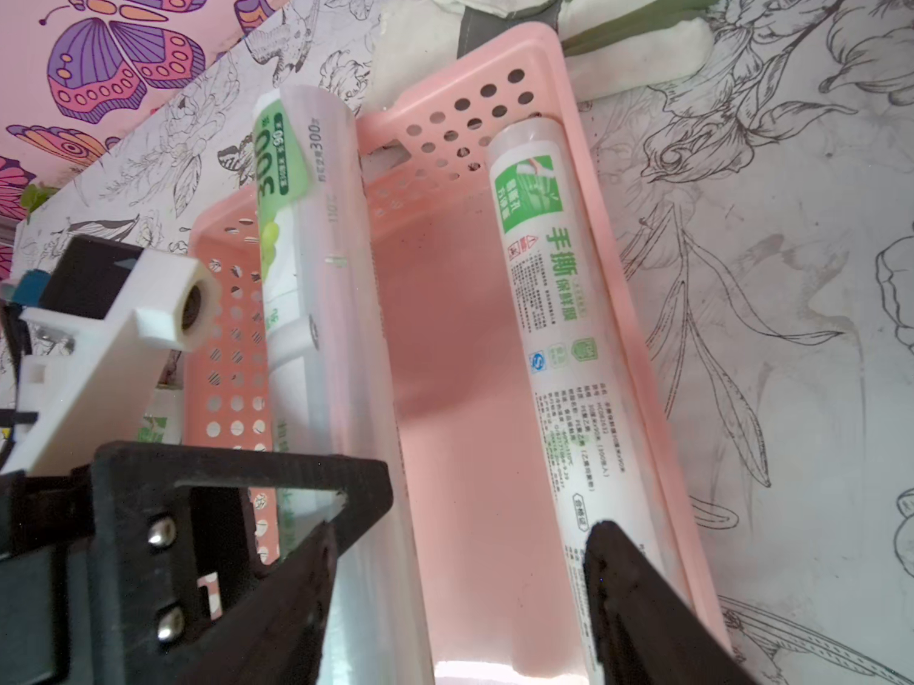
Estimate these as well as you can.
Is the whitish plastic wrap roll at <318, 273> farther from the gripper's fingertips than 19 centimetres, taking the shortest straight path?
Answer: No.
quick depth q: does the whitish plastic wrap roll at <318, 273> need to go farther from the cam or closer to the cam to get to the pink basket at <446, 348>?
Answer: farther
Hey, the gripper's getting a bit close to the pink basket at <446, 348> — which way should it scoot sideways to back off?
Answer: right
